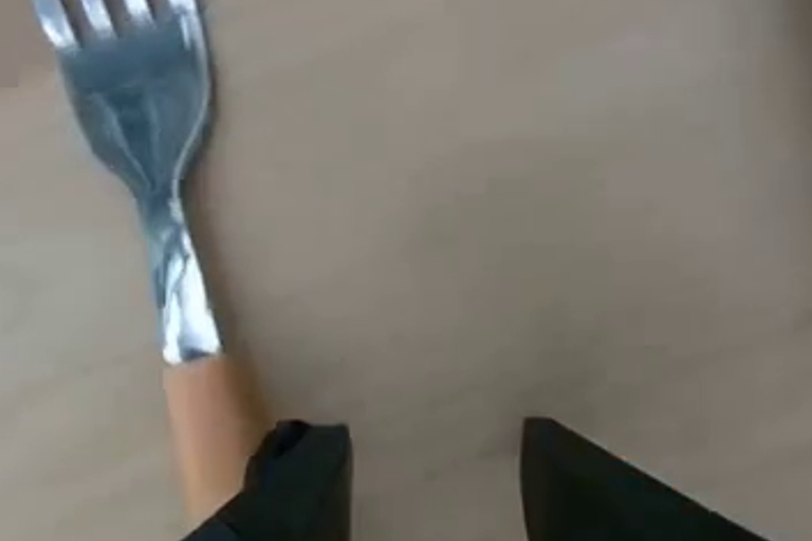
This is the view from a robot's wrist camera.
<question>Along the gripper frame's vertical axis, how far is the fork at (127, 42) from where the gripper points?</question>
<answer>57 millimetres up.</answer>
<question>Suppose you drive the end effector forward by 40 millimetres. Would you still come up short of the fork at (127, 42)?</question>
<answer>No.</answer>
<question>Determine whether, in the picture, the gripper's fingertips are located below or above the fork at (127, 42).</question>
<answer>Below.</answer>
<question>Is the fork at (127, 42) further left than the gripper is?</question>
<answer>Yes.</answer>
